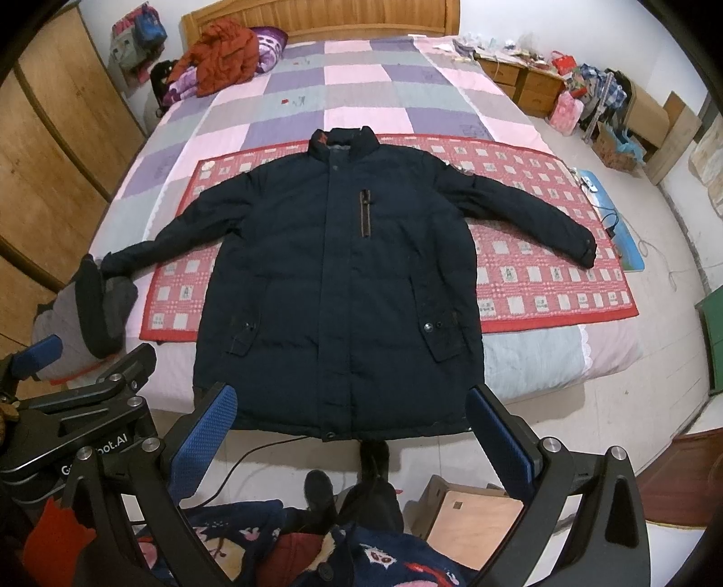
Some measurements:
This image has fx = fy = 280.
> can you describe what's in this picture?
a dark coat is laid out flat on a bed in a cluttered bedroom, with black gripper jaws with blue pads in the foreground.
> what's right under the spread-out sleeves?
a red and white patterned cloth is under the sleeves.
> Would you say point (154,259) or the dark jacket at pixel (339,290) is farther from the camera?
point (154,259)
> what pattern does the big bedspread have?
pastel checks in pink, purple and grey
